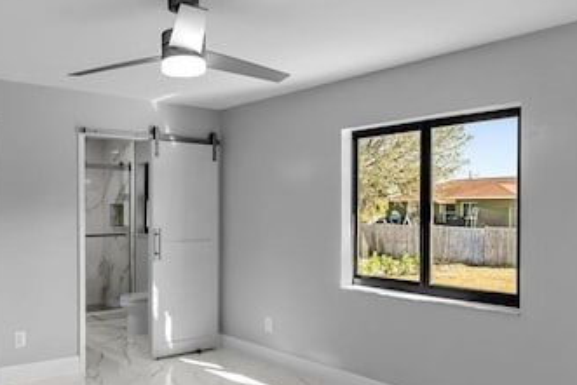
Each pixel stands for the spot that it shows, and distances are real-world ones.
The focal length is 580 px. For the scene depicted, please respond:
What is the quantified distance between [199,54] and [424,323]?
8.34 ft

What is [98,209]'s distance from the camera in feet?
23.7

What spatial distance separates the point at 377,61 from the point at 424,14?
0.94 metres

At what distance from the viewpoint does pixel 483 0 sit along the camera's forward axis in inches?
122

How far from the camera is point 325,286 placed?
481 centimetres

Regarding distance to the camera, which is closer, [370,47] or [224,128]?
[370,47]

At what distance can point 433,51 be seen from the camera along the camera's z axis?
13.0ft

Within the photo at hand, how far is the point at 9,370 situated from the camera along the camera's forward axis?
415 cm

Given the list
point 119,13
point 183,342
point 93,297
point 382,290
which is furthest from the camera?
point 93,297

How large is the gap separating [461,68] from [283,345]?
8.75 feet

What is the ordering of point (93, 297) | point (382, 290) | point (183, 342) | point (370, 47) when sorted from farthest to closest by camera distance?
point (93, 297)
point (183, 342)
point (382, 290)
point (370, 47)

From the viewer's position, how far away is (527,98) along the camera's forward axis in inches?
146

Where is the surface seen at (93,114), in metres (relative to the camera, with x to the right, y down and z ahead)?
(-1.69, -0.68, 4.78)

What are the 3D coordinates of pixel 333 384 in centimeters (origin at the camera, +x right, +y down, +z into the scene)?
(33, 151, 463)

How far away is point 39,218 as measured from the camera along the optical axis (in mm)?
4424

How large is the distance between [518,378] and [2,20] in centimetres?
362

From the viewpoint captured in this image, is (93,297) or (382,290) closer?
(382,290)

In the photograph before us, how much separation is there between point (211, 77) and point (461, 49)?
1.71m

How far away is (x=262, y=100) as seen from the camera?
534 centimetres

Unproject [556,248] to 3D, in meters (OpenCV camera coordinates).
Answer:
(1.48, 0.32, 3.58)

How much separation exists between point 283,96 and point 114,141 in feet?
9.84

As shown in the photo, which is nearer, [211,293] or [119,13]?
[119,13]

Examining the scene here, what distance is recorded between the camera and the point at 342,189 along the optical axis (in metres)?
4.74
